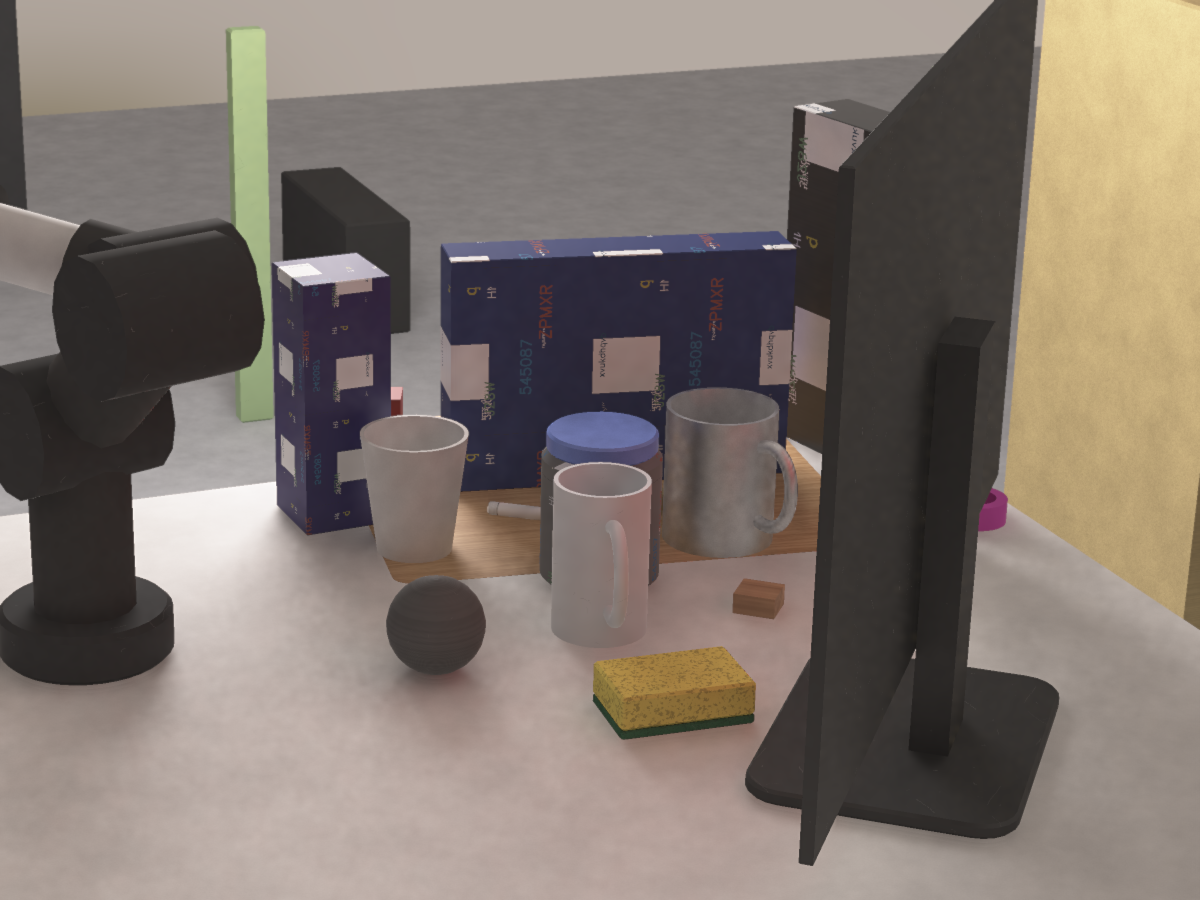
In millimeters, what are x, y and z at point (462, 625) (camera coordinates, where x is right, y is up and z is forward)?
(-91, -116, 1705)

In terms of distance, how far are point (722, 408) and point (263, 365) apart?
93.68 inches

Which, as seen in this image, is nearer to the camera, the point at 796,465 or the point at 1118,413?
the point at 796,465

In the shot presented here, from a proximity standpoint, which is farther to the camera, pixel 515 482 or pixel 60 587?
pixel 515 482

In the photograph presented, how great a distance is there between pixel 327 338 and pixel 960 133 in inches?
22.72

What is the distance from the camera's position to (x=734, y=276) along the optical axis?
2036 millimetres

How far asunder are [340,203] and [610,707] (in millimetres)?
3208

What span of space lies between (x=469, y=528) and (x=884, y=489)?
0.614 m

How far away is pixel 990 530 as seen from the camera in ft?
6.568

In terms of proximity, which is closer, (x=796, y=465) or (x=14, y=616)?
(x=14, y=616)

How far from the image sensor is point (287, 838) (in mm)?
1525

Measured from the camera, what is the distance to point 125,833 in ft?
5.007

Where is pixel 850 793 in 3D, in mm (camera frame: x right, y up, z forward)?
(152, -209, 1573)

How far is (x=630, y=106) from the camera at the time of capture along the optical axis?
6525 mm

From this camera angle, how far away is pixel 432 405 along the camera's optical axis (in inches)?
173.07

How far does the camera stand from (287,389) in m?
1.951

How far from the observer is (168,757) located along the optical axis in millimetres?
1617

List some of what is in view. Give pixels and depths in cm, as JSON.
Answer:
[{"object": "mug", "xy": [600, 554], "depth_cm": 175.9}, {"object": "box", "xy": [604, 335], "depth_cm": 203.0}]
